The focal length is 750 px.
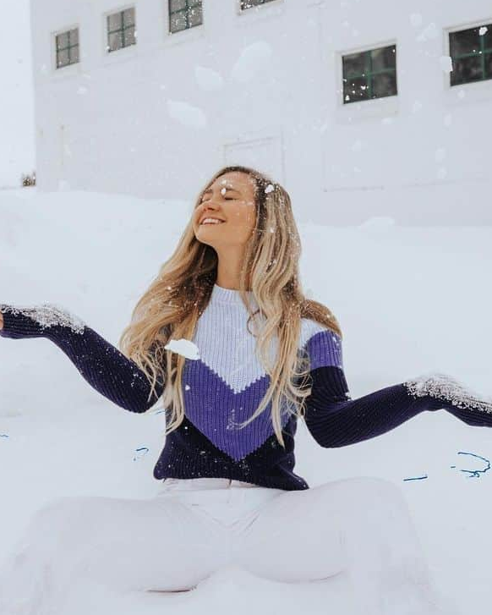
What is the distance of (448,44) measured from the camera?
9.60m

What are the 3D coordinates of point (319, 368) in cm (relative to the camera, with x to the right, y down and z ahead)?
(21, 18, 217)

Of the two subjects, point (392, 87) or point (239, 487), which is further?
point (392, 87)

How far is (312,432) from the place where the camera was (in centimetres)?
218

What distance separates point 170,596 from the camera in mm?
2004

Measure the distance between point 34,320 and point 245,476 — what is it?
734 mm

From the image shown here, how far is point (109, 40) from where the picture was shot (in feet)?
44.1

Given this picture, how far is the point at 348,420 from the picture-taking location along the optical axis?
208 cm

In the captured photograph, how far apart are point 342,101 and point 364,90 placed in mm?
344

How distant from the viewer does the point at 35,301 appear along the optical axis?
165 inches

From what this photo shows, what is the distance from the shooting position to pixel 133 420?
3.48m

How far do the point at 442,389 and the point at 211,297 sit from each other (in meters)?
0.77

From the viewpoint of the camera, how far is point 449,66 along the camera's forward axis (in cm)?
960

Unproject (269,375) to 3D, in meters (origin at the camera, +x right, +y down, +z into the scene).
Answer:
(0.07, 0.19, 2.12)

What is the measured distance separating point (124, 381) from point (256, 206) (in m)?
0.67

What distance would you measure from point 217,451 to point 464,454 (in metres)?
1.37

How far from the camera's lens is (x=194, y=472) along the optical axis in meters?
2.08

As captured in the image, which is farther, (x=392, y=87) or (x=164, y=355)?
(x=392, y=87)

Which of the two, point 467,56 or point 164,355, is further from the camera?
point 467,56

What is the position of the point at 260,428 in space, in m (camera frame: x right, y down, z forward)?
(0.04, 0.34, 2.09)

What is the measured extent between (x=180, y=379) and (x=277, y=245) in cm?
51
